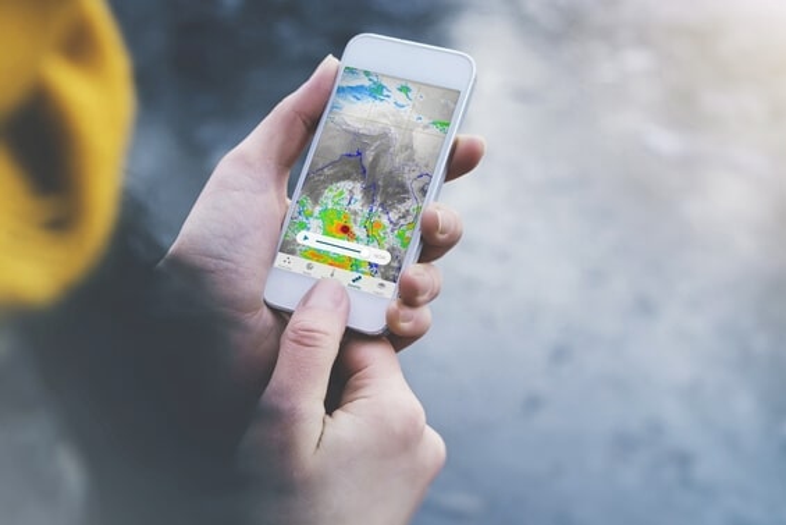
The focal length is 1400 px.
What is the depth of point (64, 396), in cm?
34.2
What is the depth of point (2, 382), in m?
0.33
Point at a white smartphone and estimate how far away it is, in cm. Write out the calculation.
Location: (370, 173)
Opposite edges: (290, 309), (423, 45)
Apparent size = √((423 − 290)² + (309 − 45)²) = 296 px
True size ≈ 12.4 cm
Depth = focal length × true size / apparent size = 1400 × 12.4 / 296 = 58.6 cm
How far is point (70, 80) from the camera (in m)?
0.33
